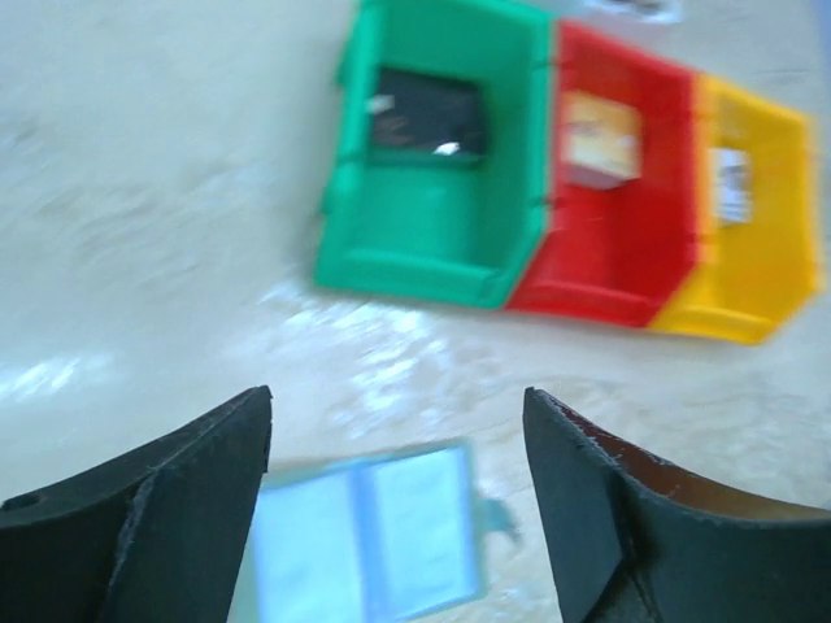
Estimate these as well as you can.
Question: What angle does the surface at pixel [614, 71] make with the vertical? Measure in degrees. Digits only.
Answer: 7

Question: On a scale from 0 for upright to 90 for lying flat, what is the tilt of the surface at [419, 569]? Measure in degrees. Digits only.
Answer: 88

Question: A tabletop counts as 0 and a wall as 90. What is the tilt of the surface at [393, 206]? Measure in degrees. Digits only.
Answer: 2

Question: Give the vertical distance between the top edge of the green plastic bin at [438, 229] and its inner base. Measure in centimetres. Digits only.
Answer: 7.6

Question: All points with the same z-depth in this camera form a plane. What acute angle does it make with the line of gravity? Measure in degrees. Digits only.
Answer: 69

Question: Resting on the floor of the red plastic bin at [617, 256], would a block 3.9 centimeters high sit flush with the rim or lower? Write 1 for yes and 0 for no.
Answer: 1

